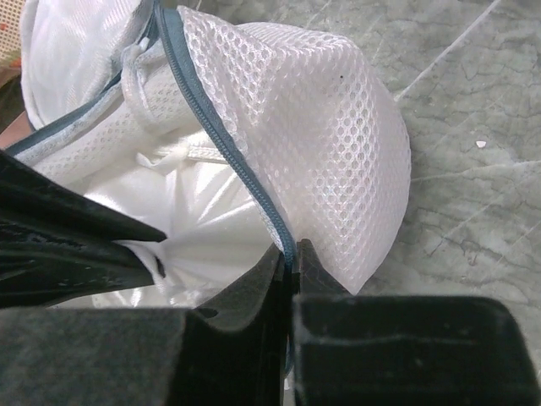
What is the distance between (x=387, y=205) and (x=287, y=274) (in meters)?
0.07

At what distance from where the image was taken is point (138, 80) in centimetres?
17.1

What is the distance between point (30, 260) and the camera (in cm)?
10.9

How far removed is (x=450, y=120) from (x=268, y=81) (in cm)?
11.3

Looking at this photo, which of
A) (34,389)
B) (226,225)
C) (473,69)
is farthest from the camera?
(473,69)

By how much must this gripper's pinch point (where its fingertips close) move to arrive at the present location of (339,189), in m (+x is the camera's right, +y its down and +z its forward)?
(0.017, -0.023, -0.009)

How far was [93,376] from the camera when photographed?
0.03 meters

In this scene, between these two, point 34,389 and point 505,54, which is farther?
point 505,54

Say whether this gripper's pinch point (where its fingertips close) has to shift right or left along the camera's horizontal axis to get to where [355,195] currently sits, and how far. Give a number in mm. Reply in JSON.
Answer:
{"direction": "right", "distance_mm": 23}

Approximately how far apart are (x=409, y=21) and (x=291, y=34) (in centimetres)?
9.5

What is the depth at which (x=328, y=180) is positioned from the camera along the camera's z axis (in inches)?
5.48

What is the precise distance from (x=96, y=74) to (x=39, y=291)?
0.11 meters

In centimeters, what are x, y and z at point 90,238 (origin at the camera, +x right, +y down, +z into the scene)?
(-5.5, 1.1, 11.9)

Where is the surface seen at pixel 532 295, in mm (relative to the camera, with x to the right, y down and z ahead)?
(127, 45, 164)

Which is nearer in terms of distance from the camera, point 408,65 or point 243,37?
point 243,37

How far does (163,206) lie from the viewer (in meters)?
0.17

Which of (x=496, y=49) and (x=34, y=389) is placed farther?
(x=496, y=49)

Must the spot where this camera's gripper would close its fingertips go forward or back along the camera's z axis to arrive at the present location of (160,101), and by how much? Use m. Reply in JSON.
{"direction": "forward", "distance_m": 0.019}

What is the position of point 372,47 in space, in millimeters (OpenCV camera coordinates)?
(59, -89, 204)

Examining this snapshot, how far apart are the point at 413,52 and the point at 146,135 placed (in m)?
0.15

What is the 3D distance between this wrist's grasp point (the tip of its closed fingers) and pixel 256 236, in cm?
1.7

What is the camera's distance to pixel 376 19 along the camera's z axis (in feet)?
0.67

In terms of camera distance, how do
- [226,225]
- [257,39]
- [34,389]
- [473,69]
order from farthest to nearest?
[473,69], [226,225], [257,39], [34,389]

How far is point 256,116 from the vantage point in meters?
0.12

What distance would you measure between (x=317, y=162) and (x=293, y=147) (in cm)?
1.1

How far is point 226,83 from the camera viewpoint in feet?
0.40

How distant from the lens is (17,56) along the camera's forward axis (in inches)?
12.26
